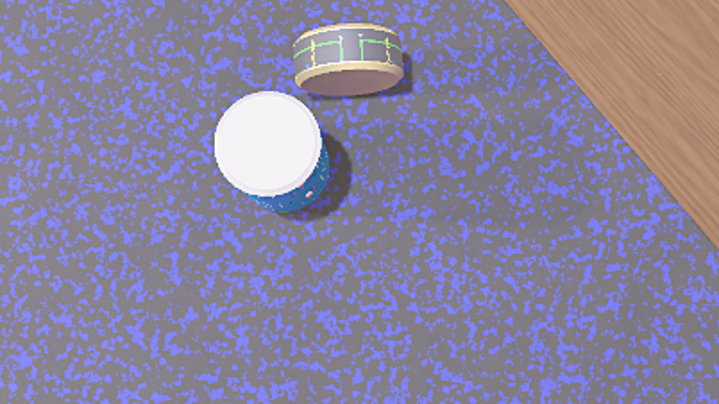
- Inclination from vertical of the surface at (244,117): 89 deg
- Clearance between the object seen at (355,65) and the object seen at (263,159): 2.2 cm
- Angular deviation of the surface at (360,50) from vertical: 76 deg
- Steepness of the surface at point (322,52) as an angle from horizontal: 25 deg
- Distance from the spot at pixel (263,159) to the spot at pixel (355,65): 10.1 cm
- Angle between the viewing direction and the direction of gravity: 7 deg
